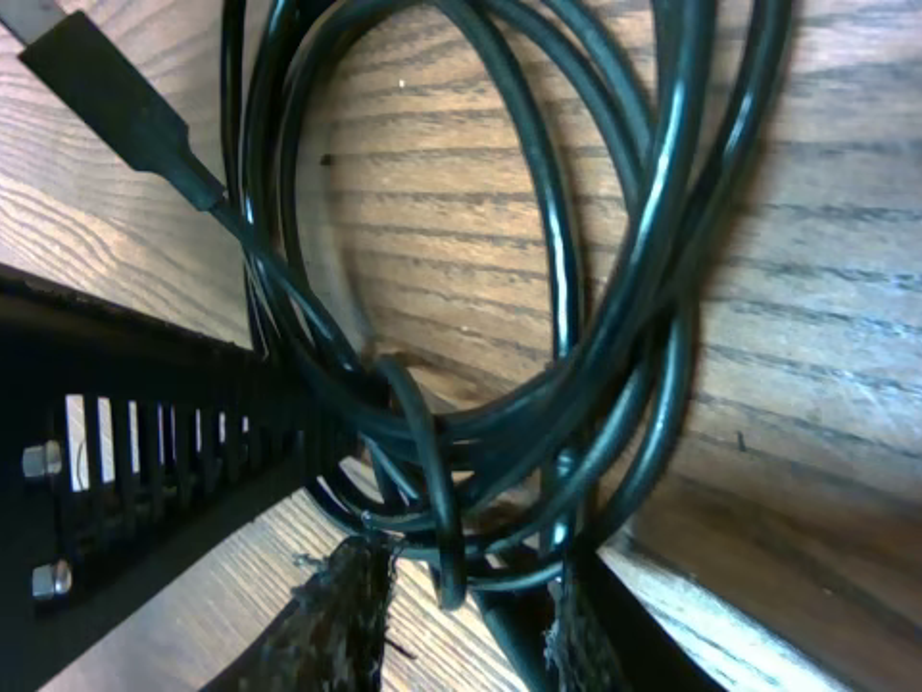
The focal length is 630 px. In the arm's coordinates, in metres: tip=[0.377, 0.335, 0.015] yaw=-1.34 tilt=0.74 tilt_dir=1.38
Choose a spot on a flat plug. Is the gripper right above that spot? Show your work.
Flat plug: pixel (100, 97)
Spot straight below the gripper: (529, 540)
Offset right in the picture: about -0.069 m
Offset up in the picture: about 0.076 m
Picture right, in the arm's axes = (cos(yaw), sin(yaw)) = (cos(-1.34), sin(-1.34)) = (0.229, -0.973)
Picture up, in the arm's axes = (-sin(yaw), cos(yaw)) = (0.973, 0.229)
Move = offset right * picture right + offset up * picture up = -0.069 * (0.229, -0.973) + 0.076 * (0.973, 0.229) = (0.058, 0.085) m
Goal = tip + move = (0.377, 0.335) + (0.058, 0.085) = (0.435, 0.420) m
Distance to move = sqrt(0.058^2 + 0.085^2) = 0.103 m
Lined up (within 0.02 m)? 0.103 >= 0.02, so no
